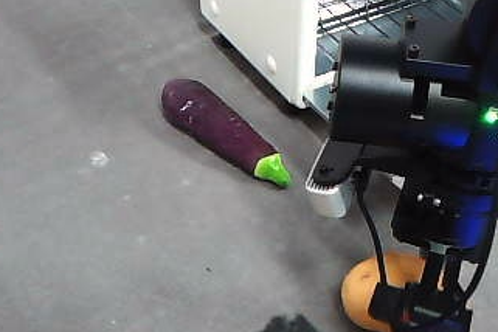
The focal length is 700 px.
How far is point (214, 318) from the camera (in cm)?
53.6
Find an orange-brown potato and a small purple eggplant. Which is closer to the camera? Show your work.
Orange-brown potato: pixel (405, 266), depth ≈ 51.2 cm
Small purple eggplant: pixel (191, 106), depth ≈ 66.3 cm
Depths: 51.2 < 66.3
Closer to the camera: orange-brown potato
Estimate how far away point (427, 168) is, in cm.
42.0
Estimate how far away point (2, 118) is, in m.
0.698
